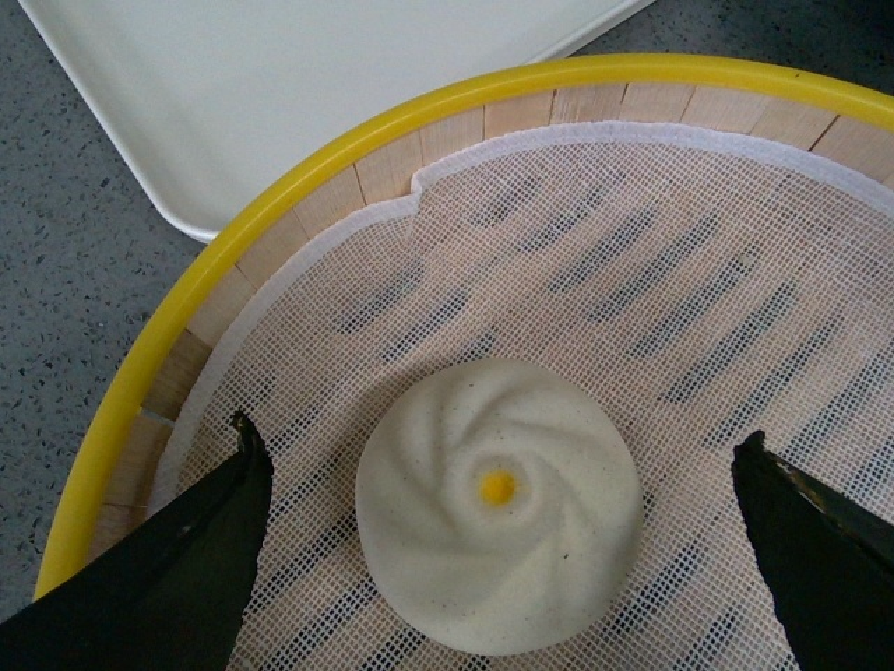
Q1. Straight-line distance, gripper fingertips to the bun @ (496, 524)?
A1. It's 1.2 centimetres.

